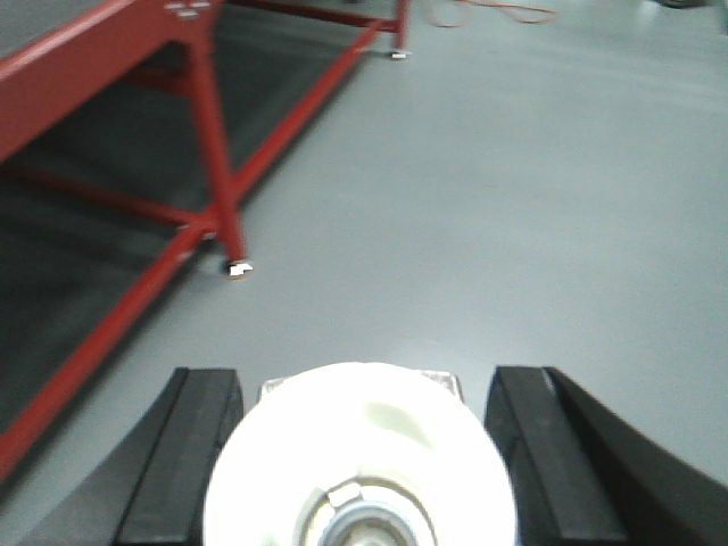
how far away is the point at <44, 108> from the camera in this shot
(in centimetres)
82.1 centimetres.
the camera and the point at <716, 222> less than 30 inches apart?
no
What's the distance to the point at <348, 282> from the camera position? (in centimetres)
About 150.6 centimetres.
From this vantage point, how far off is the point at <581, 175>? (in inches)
I'd say 73.3 inches.
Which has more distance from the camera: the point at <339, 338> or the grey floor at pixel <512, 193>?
The grey floor at pixel <512, 193> lies farther out.
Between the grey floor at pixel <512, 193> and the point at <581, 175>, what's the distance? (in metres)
Estimated: 0.268 metres.
